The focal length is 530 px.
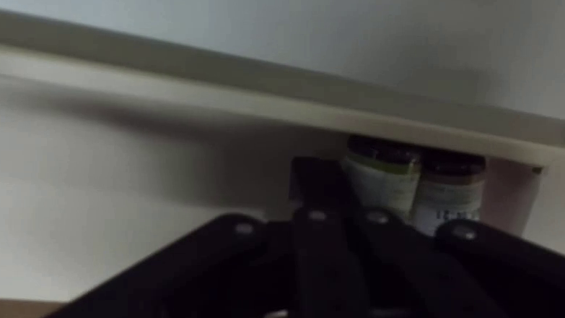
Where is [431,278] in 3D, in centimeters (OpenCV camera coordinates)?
(2.7, 2.2, 10.2)

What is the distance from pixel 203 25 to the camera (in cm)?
15.6

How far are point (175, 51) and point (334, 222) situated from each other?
0.228 ft

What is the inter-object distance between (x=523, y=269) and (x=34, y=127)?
12.8 cm

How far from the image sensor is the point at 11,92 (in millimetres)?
141

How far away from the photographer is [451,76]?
192 mm

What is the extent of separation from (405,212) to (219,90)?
0.070 metres

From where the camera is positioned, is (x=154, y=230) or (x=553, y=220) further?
(x=553, y=220)

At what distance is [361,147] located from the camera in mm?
164

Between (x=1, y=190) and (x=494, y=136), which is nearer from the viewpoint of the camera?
(x=1, y=190)

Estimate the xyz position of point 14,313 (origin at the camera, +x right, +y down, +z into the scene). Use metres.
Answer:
(-0.085, 0.049, 0.162)

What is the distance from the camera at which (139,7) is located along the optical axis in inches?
5.83

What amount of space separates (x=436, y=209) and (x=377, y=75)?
0.156 feet

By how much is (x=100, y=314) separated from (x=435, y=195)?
119mm

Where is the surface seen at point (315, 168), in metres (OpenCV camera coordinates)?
(0.010, 0.003, 0.162)

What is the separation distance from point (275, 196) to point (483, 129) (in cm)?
7.9

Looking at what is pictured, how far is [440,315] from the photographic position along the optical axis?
0.303ft

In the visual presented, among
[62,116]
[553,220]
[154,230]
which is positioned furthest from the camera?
[553,220]

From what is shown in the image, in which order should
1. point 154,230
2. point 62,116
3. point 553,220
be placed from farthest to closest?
point 553,220 > point 154,230 > point 62,116

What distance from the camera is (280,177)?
17.9 centimetres

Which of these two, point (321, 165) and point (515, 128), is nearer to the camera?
point (321, 165)

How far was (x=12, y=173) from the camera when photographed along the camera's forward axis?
0.148 m

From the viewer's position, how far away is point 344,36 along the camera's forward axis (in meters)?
0.173
